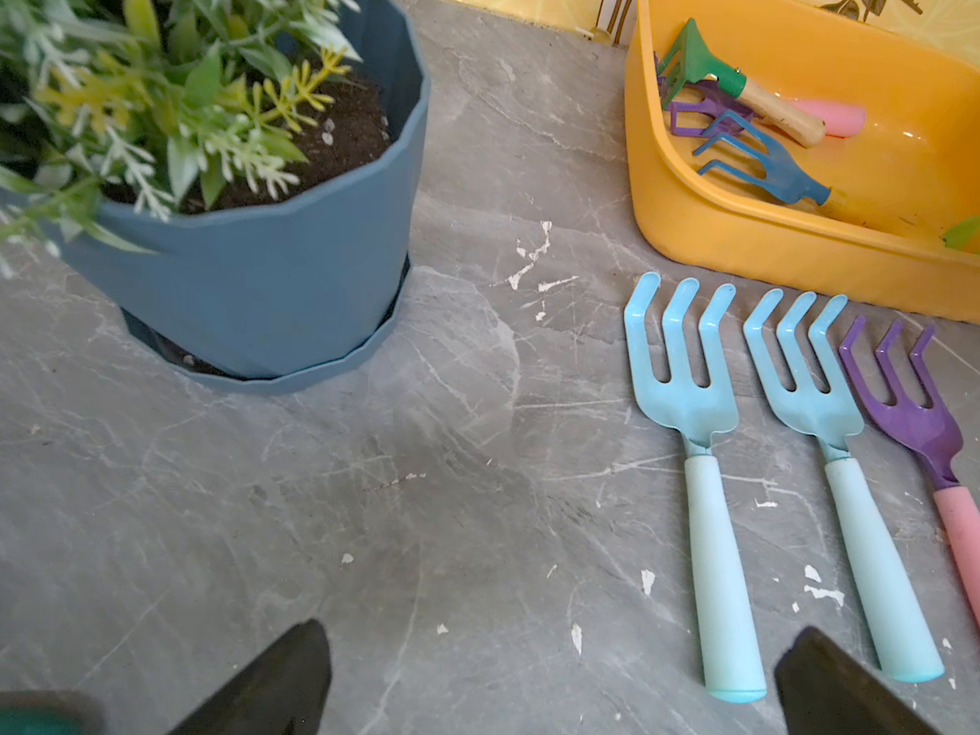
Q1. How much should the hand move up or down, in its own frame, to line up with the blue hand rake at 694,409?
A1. 48 millimetres down.

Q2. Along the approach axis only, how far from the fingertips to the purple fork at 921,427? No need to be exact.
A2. 201 millimetres.

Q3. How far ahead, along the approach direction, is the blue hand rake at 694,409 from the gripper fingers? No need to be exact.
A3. 176 millimetres.

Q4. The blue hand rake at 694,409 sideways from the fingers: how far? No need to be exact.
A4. 86 millimetres to the right.

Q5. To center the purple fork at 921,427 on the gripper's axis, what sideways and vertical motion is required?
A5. 245 millimetres to the right and 75 millimetres down.

